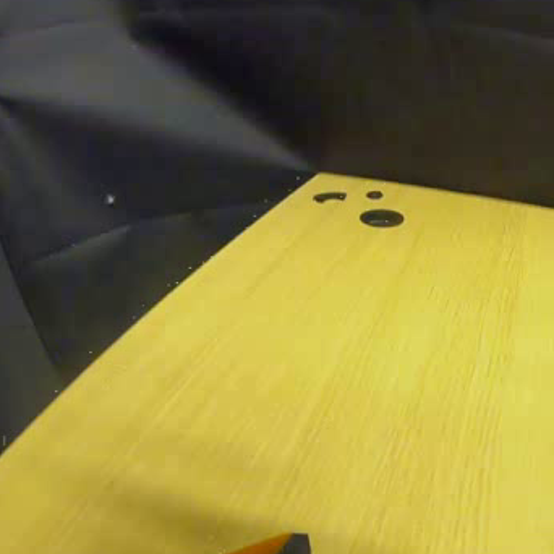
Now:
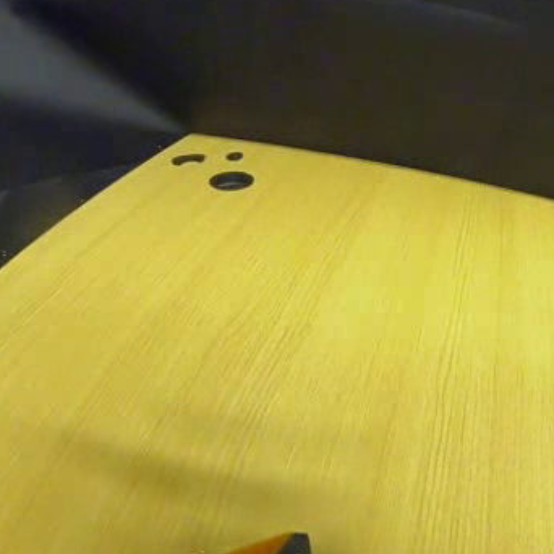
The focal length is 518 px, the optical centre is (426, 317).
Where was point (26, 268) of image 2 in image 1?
[187, 297]
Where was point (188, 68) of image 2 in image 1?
[320, 104]
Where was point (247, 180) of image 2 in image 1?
[396, 218]
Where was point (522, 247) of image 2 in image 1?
out of view
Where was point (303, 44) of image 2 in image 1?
[451, 83]
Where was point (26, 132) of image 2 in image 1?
[148, 161]
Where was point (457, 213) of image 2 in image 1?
out of view
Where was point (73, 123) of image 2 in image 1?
[198, 157]
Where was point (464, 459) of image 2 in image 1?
out of view
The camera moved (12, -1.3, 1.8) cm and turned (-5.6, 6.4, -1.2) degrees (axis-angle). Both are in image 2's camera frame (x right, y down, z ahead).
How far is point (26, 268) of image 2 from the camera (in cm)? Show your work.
In image 1: (187, 297)
Lens distortion: too large to triangulate
Estimated depth ≈ 39.5 cm
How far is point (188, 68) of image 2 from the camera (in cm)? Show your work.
In image 1: (320, 104)
Lens distortion: too large to triangulate
Estimated depth ≈ 55.6 cm
